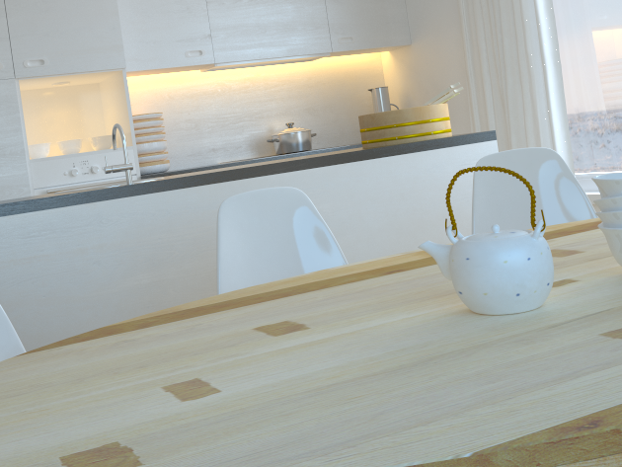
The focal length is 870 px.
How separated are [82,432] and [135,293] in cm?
196

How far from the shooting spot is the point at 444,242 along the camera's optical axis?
346cm

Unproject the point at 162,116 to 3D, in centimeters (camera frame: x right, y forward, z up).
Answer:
(-93, 538, 73)

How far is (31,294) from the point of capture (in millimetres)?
2754

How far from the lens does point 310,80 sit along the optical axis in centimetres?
584

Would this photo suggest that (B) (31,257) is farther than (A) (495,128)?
No

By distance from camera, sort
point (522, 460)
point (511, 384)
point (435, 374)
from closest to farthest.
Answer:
point (522, 460) → point (511, 384) → point (435, 374)

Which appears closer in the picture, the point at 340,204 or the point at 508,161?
the point at 508,161

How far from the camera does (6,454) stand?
36.7 inches

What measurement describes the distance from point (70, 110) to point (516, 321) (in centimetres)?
433

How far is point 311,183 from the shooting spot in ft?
10.5

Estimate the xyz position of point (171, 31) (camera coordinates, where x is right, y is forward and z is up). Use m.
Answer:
(-0.82, 4.99, 1.18)

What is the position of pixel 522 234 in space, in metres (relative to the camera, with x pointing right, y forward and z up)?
(0.30, 1.28, 0.00)

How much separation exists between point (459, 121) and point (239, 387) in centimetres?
456

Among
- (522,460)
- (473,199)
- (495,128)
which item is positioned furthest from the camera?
(495,128)

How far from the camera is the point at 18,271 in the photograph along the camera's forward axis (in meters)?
2.73

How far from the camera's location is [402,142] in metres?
3.51

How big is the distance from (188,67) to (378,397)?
173 inches

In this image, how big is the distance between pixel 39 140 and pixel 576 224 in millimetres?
3706

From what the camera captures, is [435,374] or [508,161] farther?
[508,161]

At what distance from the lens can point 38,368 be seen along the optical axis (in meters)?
1.32

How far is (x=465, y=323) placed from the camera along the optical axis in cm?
126

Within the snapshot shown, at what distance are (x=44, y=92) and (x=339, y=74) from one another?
2000 millimetres
